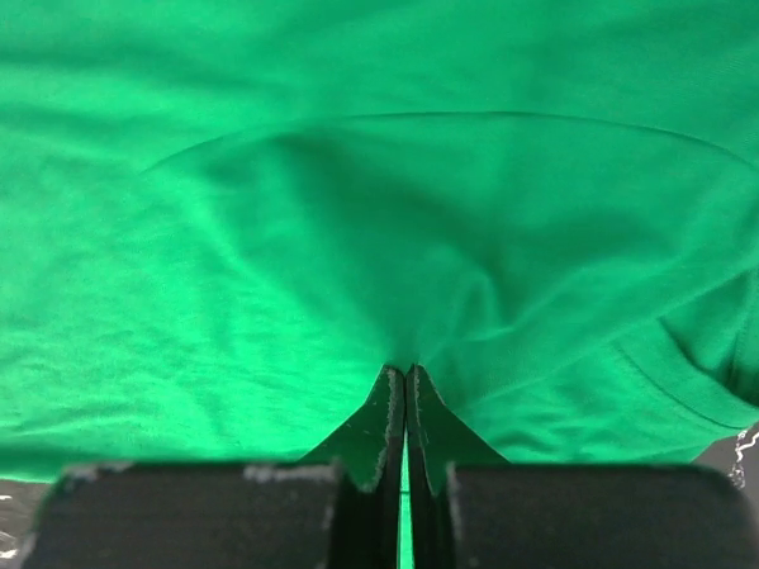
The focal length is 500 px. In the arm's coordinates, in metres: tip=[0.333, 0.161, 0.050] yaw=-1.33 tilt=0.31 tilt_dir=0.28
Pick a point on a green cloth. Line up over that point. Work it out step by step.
Green cloth: at (536, 199)
Going straight down, the gripper lands at: (406, 311)
Error right in the picture ≈ 0.041 m
Error up in the picture ≈ 0.044 m
Picture right, in the arm's axes = (cos(yaw), sin(yaw)) = (cos(-1.33), sin(-1.33)) = (0.238, -0.971)
Picture up, in the arm's axes = (-sin(yaw), cos(yaw)) = (0.971, 0.238)
Move = error right × picture right + error up × picture up = 0.041 × (0.238, -0.971) + 0.044 × (0.971, 0.238) = (0.052, -0.029) m
Goal = tip + move = (0.333, 0.161) + (0.052, -0.029) = (0.385, 0.132) m
Length of the move = √(0.052² + (-0.029)²) = 0.060 m
Lined up already (within 0.02 m)? 0.060 ≥ 0.02, so no
